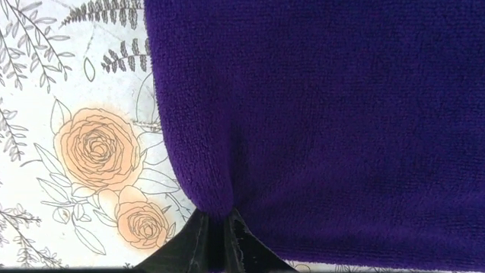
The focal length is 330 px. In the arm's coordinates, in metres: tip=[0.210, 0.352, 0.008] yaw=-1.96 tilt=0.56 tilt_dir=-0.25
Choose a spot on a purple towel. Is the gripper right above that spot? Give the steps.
Purple towel: pixel (349, 93)
Going straight down, the gripper lands at: (216, 211)
Gap right in the picture ≈ 0.051 m
Gap up in the picture ≈ 0.053 m
Picture right, in the arm's axes = (cos(yaw), sin(yaw)) = (cos(-1.96), sin(-1.96)) = (-0.379, -0.925)
Picture up, in the arm's axes = (-sin(yaw), cos(yaw)) = (0.925, -0.379)
Move = gap right × picture right + gap up × picture up = 0.051 × (-0.379, -0.925) + 0.053 × (0.925, -0.379) = (0.030, -0.067) m
Target = tip + move = (0.210, 0.352) + (0.030, -0.067) = (0.240, 0.285) m
Distance to move = √(0.030² + (-0.067)²) = 0.073 m
Lined up (within 0.02 m)? 0.073 ≥ 0.02, so no
